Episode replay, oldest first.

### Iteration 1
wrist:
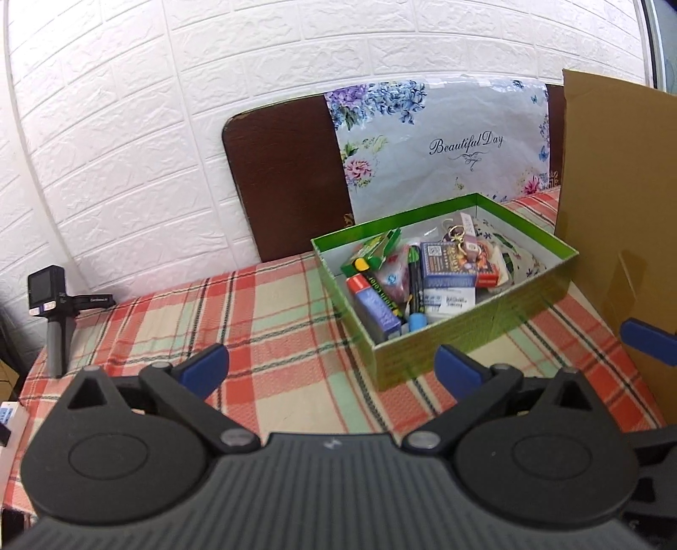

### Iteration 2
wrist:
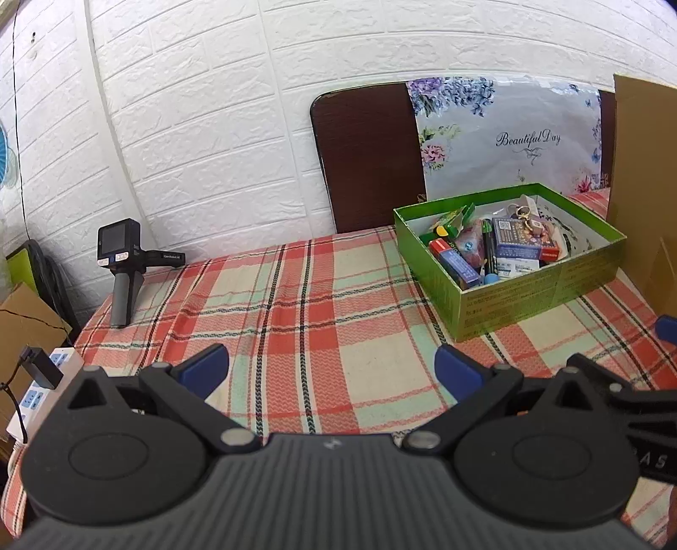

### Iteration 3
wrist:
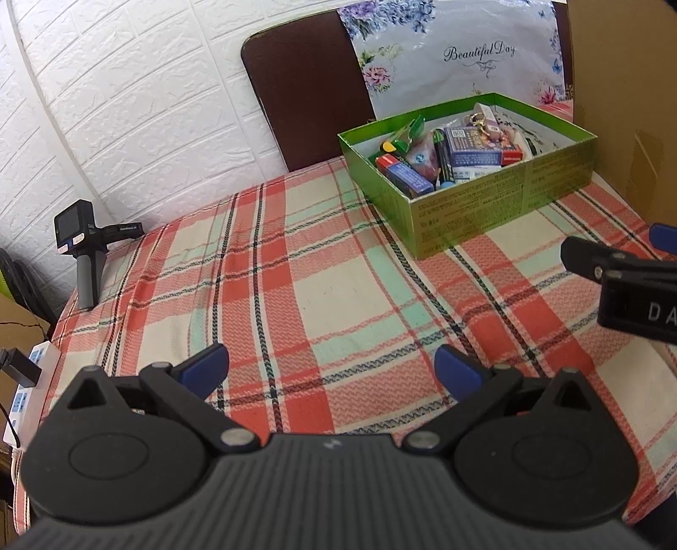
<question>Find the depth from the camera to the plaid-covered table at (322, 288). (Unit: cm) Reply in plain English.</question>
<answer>In camera coordinates, the plaid-covered table at (322, 288) has a depth of 29.9 cm.</answer>
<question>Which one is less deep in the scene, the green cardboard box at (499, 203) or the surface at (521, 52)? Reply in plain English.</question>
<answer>In the comparison between the green cardboard box at (499, 203) and the surface at (521, 52), the closer to the camera is the green cardboard box at (499, 203).</answer>
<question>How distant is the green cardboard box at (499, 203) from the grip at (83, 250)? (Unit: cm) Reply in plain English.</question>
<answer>Measured in 3D, the distance from the grip at (83, 250) to the green cardboard box at (499, 203) is 59.0 cm.</answer>
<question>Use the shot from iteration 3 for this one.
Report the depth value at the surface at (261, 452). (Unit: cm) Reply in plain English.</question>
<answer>The surface at (261, 452) sits 5.5 cm from the camera.</answer>
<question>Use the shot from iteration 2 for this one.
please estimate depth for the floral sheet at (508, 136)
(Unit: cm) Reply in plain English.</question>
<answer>The floral sheet at (508, 136) appears at a camera distance of 47.4 cm.</answer>
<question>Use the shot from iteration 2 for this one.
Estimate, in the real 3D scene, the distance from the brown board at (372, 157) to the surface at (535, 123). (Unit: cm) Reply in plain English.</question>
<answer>The vector from the brown board at (372, 157) to the surface at (535, 123) has a length of 33.4 cm.</answer>
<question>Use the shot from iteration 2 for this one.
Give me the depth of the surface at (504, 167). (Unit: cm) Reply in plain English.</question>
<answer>From where the picture was taken, the surface at (504, 167) is about 50.7 cm away.</answer>
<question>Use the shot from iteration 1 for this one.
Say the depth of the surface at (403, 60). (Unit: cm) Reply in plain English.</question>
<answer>Looking through the camera, the surface at (403, 60) is about 42.0 cm away.</answer>
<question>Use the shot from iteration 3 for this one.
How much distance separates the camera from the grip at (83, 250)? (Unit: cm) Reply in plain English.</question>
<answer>The estimated depth of the grip at (83, 250) from the camera is 40.7 cm.</answer>
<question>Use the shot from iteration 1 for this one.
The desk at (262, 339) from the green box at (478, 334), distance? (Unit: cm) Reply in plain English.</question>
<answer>Between the desk at (262, 339) and the green box at (478, 334), the distance is 24.4 cm.</answer>
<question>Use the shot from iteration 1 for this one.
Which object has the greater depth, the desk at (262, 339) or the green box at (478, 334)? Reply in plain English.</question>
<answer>Of the desk at (262, 339) and the green box at (478, 334), the one with the larger depth is the desk.</answer>
